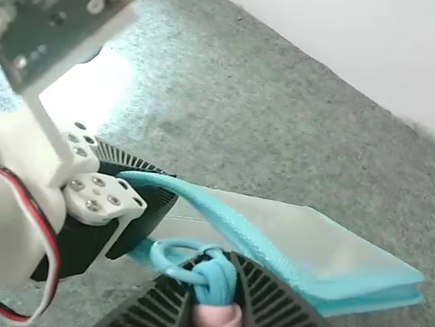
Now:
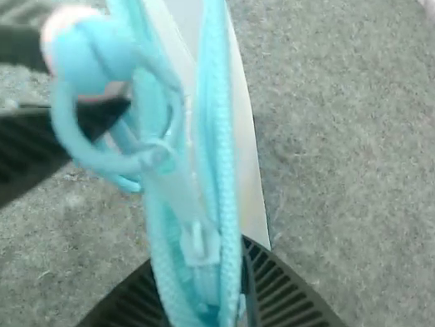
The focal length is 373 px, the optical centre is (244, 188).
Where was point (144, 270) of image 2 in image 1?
on the gripper
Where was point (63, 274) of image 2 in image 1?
out of view
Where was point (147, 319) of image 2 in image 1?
on the gripper
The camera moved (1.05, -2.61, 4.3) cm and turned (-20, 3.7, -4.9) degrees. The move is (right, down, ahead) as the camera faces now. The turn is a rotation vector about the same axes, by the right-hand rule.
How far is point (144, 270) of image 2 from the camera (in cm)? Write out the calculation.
Match in image 1: it moves with the camera, so can't triangulate
Estimated depth ≈ 11.0 cm
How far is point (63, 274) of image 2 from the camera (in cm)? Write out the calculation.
Match in image 1: out of view, so can't triangulate
Estimated depth ≈ 24.8 cm
